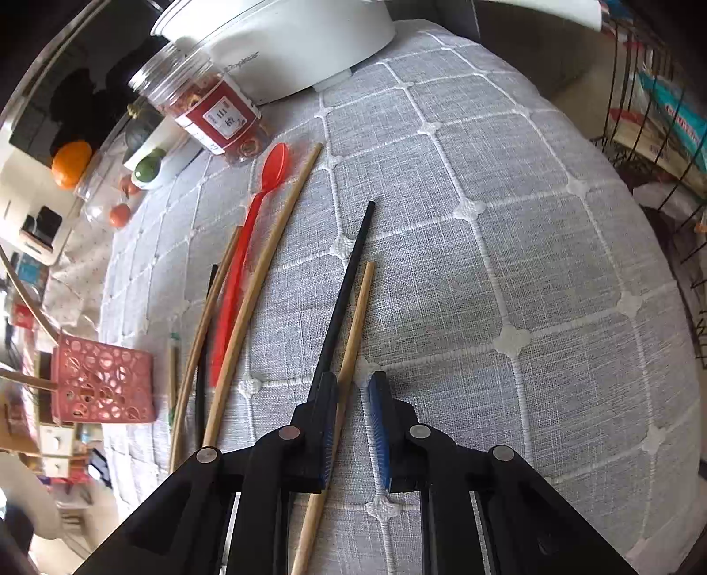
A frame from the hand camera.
<question>How long would a straight line from the wooden chopstick at column 358, row 323 to the spot at column 136, row 385 be?</question>
<answer>20.7 cm.</answer>
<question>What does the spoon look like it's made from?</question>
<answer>Red plastic, it seems.</answer>
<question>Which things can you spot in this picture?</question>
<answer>There are wooden and black sticks, a red spoon, a pink basket, a labelled jar, a white appliance and a black gripper around a grey tablecloth.</answer>
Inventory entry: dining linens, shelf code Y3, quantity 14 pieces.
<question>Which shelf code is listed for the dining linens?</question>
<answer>The dining linens are listed under shelf code Y3.</answer>
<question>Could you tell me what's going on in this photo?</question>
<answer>A black two-jawed gripper is reaching over a table covered with a grey grid-patterned cloth, where several thin sticks and a spoon are laid out.</answer>
